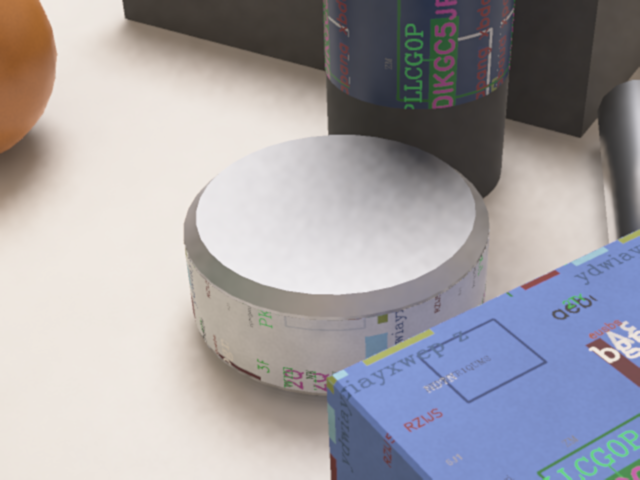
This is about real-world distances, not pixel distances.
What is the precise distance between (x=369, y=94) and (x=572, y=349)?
6.16 inches

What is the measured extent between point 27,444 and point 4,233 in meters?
0.098

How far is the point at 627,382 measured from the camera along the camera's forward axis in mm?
187

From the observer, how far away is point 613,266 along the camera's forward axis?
0.214 meters

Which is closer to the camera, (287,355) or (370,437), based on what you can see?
(370,437)

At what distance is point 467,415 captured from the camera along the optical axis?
7.18 inches

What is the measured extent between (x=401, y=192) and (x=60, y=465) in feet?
0.384

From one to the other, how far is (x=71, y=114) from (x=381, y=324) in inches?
7.76

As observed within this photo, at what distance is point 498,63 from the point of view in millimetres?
335

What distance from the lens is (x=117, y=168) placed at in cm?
38.5

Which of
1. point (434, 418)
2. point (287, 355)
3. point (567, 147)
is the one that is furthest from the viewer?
point (567, 147)

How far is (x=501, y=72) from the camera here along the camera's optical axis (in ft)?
1.114

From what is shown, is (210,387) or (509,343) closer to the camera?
(509,343)

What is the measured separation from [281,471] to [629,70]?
0.234m

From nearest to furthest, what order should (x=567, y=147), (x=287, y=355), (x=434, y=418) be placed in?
(x=434, y=418) → (x=287, y=355) → (x=567, y=147)

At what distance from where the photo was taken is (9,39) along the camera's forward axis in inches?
13.94

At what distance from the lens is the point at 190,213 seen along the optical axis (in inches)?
11.94

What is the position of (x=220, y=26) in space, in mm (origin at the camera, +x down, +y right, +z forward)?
(-90, -42, 457)

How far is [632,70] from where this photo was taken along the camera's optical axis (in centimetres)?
42.4

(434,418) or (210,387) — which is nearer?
(434,418)

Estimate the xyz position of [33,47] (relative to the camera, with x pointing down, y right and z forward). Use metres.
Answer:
(-0.065, -0.096, 0.364)

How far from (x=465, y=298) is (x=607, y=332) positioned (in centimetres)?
8.9

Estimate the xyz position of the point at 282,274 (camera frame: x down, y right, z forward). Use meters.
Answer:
(0.009, -0.010, 0.276)
